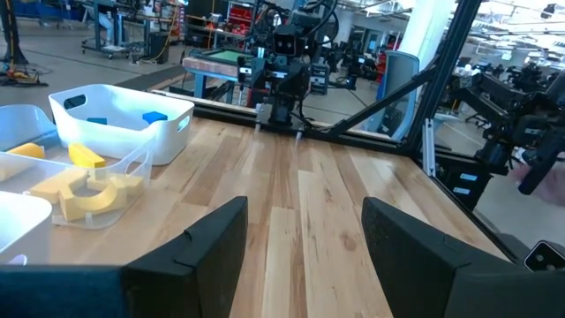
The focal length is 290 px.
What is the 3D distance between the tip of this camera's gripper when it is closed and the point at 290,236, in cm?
27.5

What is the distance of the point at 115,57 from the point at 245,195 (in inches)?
194.06

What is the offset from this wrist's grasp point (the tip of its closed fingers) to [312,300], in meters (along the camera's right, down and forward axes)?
(0.018, 0.121, 0.178)

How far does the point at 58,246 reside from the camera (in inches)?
11.27

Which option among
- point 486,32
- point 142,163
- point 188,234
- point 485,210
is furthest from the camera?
point 486,32

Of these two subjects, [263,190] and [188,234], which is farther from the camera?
[263,190]

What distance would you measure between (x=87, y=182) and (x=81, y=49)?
5.332 m

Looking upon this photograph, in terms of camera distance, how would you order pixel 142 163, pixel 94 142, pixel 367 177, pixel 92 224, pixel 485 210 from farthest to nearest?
1. pixel 485 210
2. pixel 367 177
3. pixel 94 142
4. pixel 142 163
5. pixel 92 224

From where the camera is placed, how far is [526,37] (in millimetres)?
3234

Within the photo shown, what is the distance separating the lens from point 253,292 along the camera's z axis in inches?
11.15

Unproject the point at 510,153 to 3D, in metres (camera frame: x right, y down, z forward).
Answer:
(0.601, -0.022, 0.751)

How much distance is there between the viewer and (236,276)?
88 millimetres

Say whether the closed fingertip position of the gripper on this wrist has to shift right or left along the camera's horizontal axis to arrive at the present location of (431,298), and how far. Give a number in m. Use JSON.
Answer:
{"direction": "right", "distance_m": 0.025}

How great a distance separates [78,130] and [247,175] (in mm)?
273

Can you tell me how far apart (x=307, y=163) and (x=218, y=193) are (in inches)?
8.86

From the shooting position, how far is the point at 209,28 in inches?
134.17

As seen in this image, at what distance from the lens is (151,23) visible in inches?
153.79

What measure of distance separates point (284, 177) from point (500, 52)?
13.425 ft

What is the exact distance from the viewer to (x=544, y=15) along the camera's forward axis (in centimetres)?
311.8

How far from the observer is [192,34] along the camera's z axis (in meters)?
3.584

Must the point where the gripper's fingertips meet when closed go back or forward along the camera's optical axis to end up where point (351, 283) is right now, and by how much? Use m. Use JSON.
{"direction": "forward", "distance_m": 0.211}

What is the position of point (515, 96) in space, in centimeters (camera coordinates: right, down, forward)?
(55.9, -15.7, 68.5)

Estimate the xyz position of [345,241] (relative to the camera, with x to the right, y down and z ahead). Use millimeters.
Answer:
(83, 108, 386)

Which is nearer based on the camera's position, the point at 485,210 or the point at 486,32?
the point at 485,210

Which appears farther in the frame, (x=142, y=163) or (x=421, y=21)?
(x=421, y=21)

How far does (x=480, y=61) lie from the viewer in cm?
354.5

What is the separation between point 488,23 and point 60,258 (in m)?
4.522
